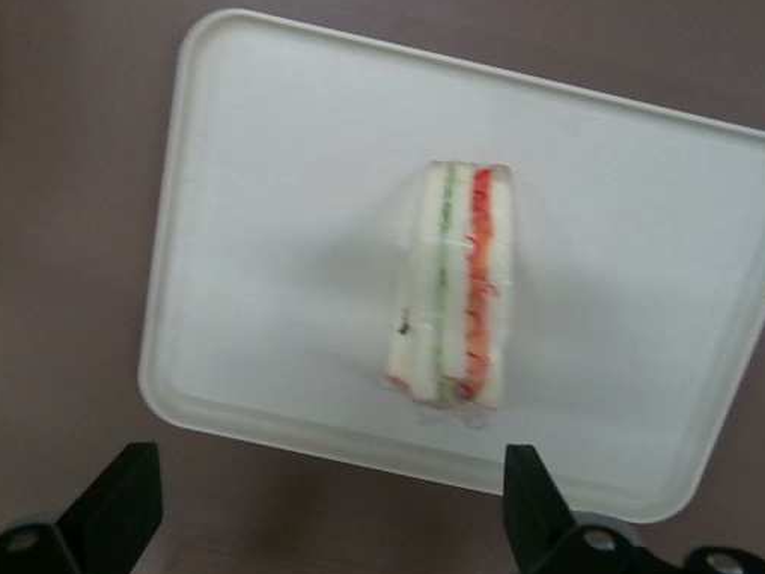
[request] I'm about to grab the tray at (273, 198). How wide is it, in centimetres? Answer in a sentence.
[reply] The tray at (273, 198) is roughly 26.8cm across.
[request] wondering how long the tray at (273, 198) is
Report lengths in centimetres. Answer in a sentence.
[reply] In real life, the tray at (273, 198) is about 38.5cm long.
[request] How far away does the tray at (273, 198) sit from the point where this was shot, in centimetres? Answer in a sentence.
[reply] The photo places the tray at (273, 198) at a depth of 36.1cm.
